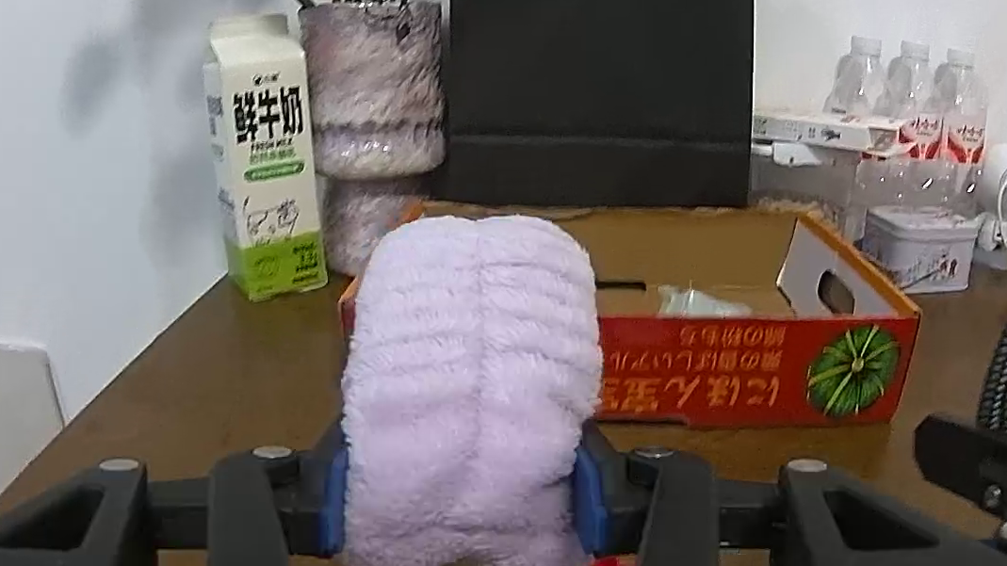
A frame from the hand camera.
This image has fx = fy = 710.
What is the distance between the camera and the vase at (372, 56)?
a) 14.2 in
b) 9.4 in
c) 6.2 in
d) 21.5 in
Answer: d
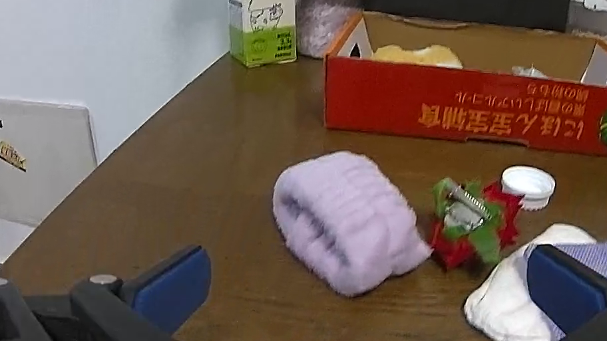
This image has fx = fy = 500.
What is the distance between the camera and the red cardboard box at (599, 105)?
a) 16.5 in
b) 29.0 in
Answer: a
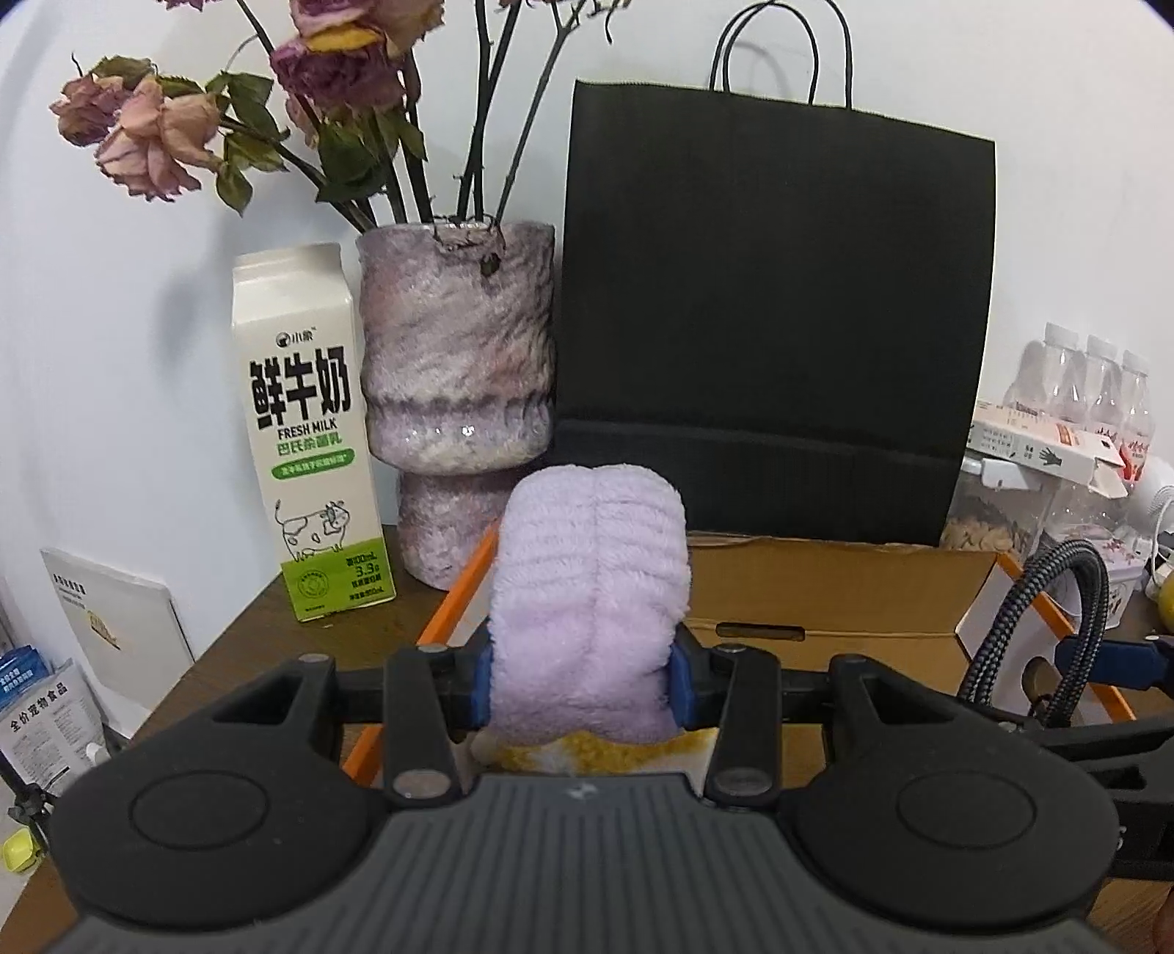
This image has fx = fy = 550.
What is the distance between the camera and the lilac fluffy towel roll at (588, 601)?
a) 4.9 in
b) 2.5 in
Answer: a
